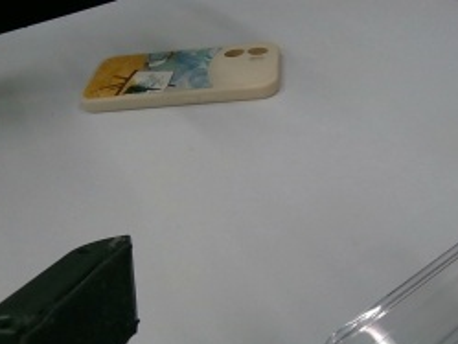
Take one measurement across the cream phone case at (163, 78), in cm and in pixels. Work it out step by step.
Actual size: about 16.6 cm
Opposite edges: (87, 86), (277, 68)
Size in pixels = sqrt((277 - 87)^2 + (86 - 68)^2) = 191 px
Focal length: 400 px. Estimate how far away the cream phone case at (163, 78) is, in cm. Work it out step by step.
Depth = focal length * actual size / size in pixels = 400 * 16.6 / 191 = 34.8 cm
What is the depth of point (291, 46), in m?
0.371
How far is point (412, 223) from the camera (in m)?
0.220
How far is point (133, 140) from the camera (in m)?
0.303
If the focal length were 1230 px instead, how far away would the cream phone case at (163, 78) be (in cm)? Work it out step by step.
Depth = focal length * actual size / size in pixels = 1230 * 16.6 / 191 = 106.9 cm
